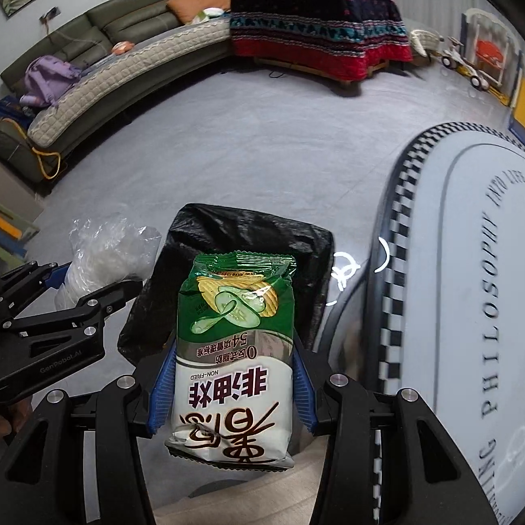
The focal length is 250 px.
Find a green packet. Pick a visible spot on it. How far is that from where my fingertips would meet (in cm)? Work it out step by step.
Where the fingertips would meet: at (234, 340), depth ≈ 12.9 cm
Green packet: at (232, 405), depth ≈ 8.2 cm
Ahead = object depth - fingertip depth = 8.2 - 12.9 = -4.7 cm
Right of the fingertips ≈ -0.1 cm
Down from the fingertips ≈ 1.2 cm
Distance = √(ahead² + right² + down²) = √((-4.7)² + (-0.1)² + 1.2²) = 4.9 cm
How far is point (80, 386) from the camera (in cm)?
63.5
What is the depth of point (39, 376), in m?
0.091
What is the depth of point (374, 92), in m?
0.922
